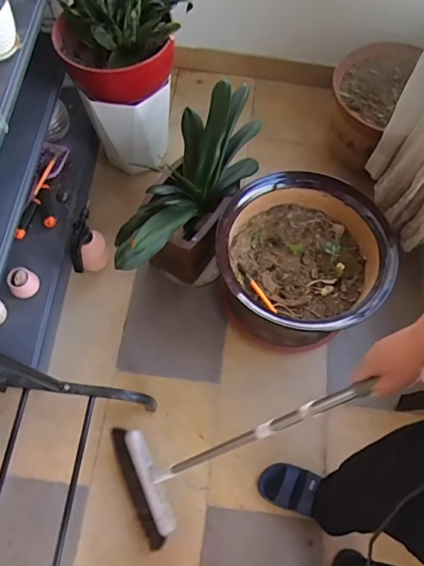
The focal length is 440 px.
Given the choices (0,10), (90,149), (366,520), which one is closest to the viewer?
(0,10)

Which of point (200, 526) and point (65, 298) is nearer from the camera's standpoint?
point (200, 526)

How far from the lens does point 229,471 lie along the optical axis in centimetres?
113.7

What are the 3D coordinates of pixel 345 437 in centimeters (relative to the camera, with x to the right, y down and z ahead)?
(34.8, 40.5, 115.9)

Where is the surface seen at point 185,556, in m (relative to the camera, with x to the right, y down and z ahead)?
(-0.064, 0.656, 1.063)

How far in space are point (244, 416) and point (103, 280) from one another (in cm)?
54.1

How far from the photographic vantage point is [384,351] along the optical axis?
22.17 inches

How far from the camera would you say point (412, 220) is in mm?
1236

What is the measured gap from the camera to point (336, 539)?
106.8 centimetres

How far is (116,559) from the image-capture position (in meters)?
1.053

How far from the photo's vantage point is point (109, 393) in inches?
41.55

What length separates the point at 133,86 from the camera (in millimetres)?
1080

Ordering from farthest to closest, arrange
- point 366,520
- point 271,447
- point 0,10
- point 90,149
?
1. point 90,149
2. point 271,447
3. point 366,520
4. point 0,10

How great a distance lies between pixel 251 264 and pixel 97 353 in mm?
487

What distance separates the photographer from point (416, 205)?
119.7cm

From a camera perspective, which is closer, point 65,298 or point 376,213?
point 376,213

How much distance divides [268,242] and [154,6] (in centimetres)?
64.6

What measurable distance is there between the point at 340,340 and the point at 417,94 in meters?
0.679

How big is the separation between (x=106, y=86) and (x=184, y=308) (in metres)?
0.616

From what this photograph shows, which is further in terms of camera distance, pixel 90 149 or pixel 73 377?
pixel 90 149

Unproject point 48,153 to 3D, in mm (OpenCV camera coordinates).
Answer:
(-473, -375, 1284)

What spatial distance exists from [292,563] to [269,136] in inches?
50.37

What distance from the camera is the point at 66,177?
4.301ft
